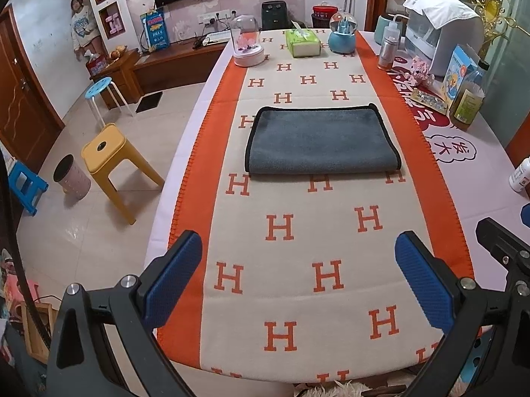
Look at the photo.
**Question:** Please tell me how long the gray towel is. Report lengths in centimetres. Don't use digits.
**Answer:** twenty-nine centimetres

